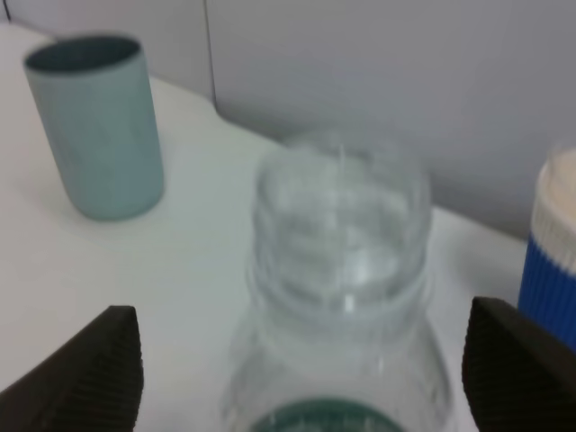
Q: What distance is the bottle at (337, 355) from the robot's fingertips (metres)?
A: 0.162
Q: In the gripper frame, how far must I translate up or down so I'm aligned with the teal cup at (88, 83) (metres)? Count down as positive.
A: -0.029
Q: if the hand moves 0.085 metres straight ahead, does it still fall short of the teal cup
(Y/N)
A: Y
